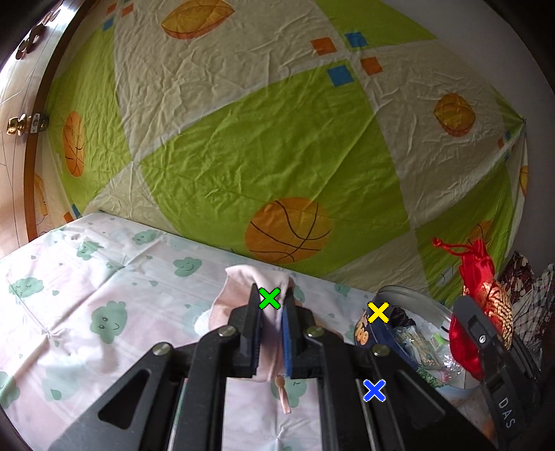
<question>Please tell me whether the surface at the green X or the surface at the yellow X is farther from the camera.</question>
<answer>the surface at the yellow X</answer>
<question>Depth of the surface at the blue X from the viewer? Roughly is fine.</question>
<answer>~5 cm</answer>
